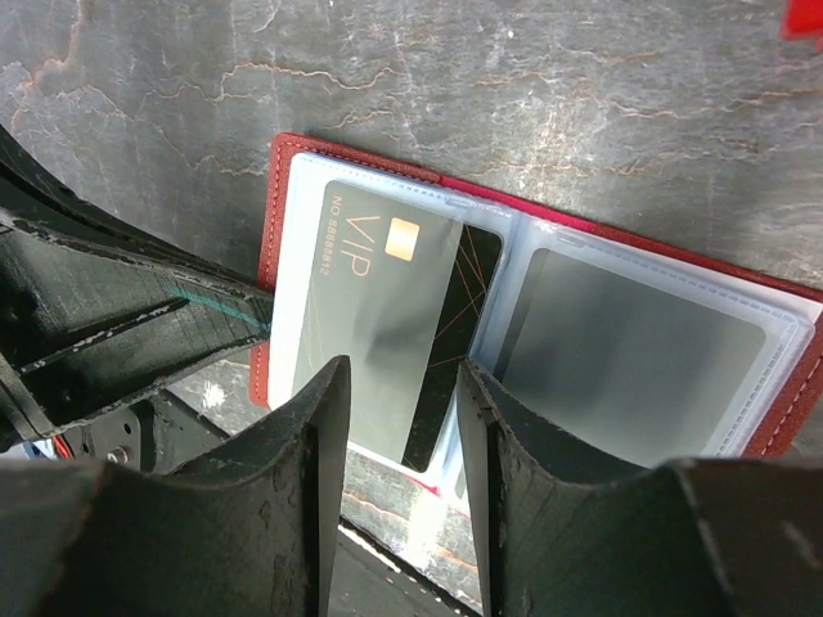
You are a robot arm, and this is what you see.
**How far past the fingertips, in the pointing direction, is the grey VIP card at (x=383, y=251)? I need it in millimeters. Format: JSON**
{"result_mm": 27}

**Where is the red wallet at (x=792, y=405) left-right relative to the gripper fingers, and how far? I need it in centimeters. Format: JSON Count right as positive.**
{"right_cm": 8.9}

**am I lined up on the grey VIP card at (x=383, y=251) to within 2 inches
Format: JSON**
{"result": true}

